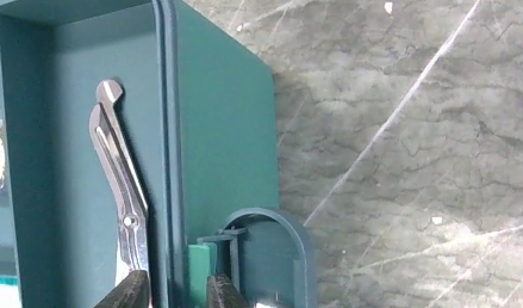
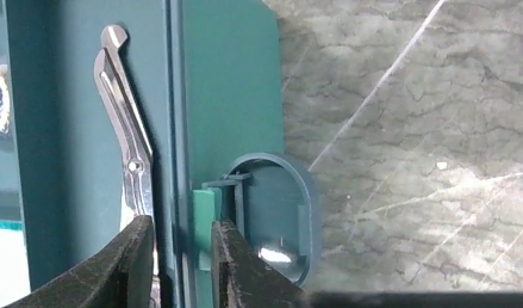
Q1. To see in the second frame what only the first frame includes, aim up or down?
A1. up

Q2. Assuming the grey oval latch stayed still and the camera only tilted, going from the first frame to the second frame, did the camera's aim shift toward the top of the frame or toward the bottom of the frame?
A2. toward the bottom of the frame

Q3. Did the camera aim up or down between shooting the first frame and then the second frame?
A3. down

